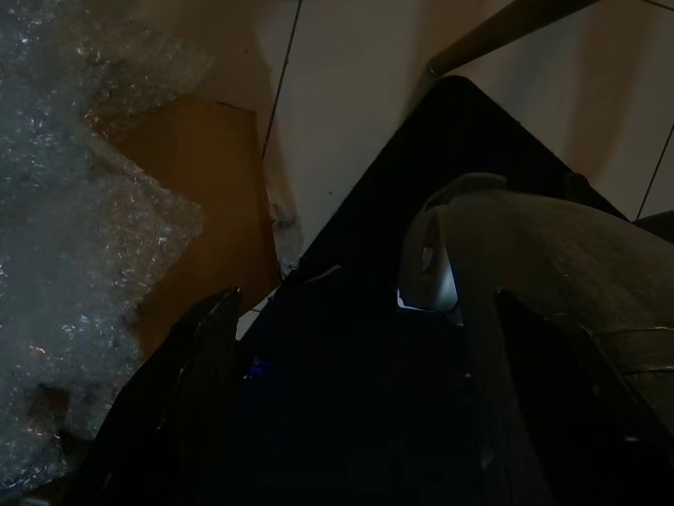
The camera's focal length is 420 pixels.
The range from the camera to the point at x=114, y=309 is 0.259 meters.
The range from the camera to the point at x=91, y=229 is 0.250 meters.
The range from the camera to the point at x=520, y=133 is 0.627 meters.
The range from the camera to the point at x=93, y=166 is 0.255 meters.
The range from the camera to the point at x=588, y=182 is 0.631 meters.
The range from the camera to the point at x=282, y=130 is 0.587 meters.
